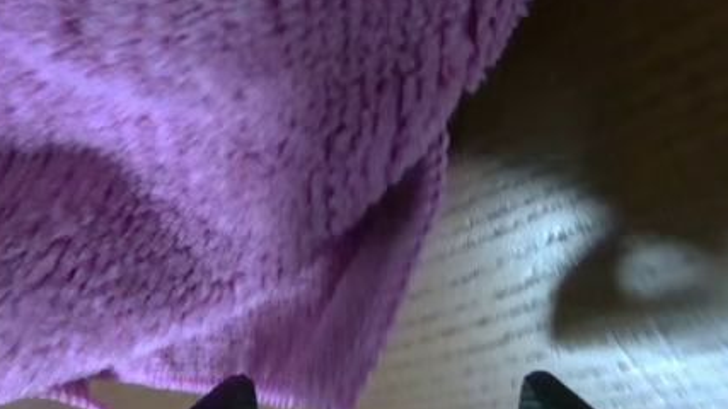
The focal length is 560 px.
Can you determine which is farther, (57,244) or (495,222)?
(57,244)

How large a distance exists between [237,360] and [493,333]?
57 mm

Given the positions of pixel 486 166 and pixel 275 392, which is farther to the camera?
pixel 275 392

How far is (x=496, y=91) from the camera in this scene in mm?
85

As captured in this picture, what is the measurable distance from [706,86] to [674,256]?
0.026 m

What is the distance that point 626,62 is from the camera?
0.075 metres

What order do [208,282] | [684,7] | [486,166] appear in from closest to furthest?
1. [684,7]
2. [486,166]
3. [208,282]

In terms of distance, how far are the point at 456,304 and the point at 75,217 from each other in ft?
0.268

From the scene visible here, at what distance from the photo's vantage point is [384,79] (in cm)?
8.7

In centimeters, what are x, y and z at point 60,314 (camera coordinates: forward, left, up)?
(12.3, 6.7, -2.4)

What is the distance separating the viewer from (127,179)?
11.4 centimetres

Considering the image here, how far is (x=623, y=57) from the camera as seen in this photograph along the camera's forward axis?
75mm

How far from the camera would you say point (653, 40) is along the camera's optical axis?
0.072 m

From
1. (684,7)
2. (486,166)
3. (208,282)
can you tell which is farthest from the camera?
(208,282)

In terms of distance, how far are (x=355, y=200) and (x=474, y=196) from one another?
0.067 ft

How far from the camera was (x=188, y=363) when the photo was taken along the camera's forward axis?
0.131 m

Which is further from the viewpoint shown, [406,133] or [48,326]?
[48,326]

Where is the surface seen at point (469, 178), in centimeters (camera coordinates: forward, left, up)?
(9.3, -1.8, 0.4)

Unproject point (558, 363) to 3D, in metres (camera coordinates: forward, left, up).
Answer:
(0.101, -0.036, -0.030)

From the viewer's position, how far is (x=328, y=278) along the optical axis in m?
0.108

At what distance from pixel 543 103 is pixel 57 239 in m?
0.103

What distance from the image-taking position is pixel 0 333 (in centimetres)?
12.6

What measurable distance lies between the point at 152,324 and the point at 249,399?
38 millimetres
